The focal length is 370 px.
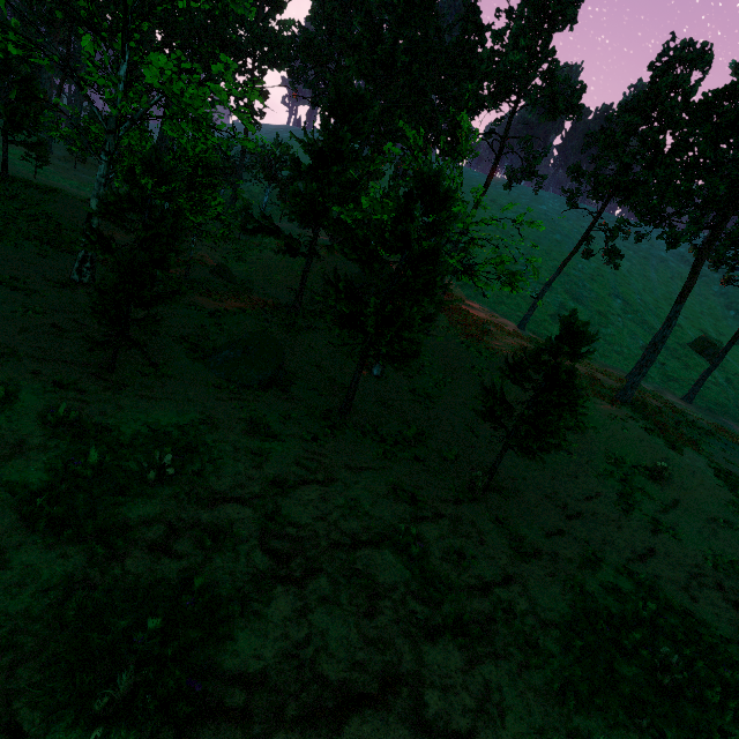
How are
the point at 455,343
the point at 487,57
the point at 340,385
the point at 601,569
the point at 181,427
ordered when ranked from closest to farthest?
the point at 181,427 < the point at 601,569 < the point at 340,385 < the point at 455,343 < the point at 487,57

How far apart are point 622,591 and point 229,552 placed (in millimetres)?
9985

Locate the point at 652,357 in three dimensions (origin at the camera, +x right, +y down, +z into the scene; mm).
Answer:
(15691, -671, 20453)

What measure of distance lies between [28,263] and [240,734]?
18423 millimetres

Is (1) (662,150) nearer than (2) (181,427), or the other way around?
(2) (181,427)

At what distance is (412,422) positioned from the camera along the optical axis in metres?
15.5

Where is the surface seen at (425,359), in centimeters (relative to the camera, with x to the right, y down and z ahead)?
(335, -59, 2209)

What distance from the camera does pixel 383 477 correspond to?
10.7m

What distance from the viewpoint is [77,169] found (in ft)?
142

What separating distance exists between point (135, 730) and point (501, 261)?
1886 centimetres

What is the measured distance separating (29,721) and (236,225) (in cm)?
2168

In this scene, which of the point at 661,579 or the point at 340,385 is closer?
the point at 661,579

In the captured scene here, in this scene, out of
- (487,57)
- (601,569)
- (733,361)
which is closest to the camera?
(601,569)

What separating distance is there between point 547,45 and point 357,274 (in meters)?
23.7

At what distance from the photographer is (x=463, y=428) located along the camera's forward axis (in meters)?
17.2

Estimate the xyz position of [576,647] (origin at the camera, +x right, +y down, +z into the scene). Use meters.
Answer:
(4.09, 5.48, 7.29)

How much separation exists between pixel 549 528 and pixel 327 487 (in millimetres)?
7365

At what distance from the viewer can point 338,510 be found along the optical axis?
28.3 ft

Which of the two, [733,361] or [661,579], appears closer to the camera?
[661,579]

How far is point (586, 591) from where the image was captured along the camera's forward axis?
9102 millimetres

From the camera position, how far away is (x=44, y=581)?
5.12 metres

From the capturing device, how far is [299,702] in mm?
4852

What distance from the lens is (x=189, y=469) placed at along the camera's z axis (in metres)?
8.15
